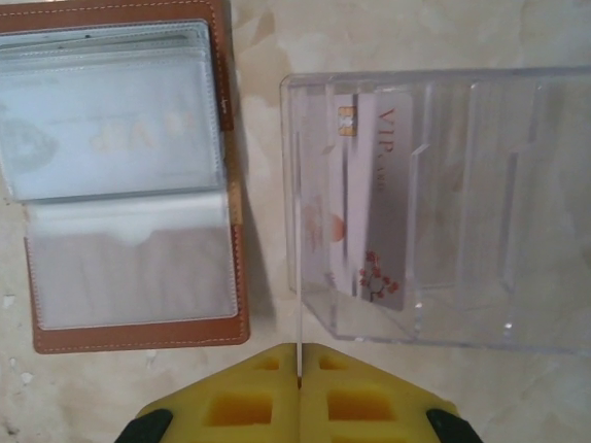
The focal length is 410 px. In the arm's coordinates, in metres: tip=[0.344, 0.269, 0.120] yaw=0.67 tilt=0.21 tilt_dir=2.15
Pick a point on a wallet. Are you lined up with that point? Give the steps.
Wallet: pixel (109, 95)
Where the gripper would land: (294, 232)
Error right in the image ≈ -0.076 m
Error up in the image ≈ 0.064 m
Image right, in the arm's axes = (cos(yaw), sin(yaw)) = (cos(0.67), sin(0.67)) = (0.784, 0.621)
Image up, in the arm's axes = (-sin(yaw), cos(yaw)) = (-0.621, 0.784)
Move = error right * image right + error up * image up = -0.076 * (0.784, 0.621) + 0.064 * (-0.621, 0.784) = (-0.099, 0.003) m
Target = tip + move = (0.344, 0.269) + (-0.099, 0.003) = (0.245, 0.272) m
Distance to move = sqrt((-0.099)^2 + 0.003^2) = 0.099 m
Lined up (within 0.02 m)? 0.099 >= 0.02, so no
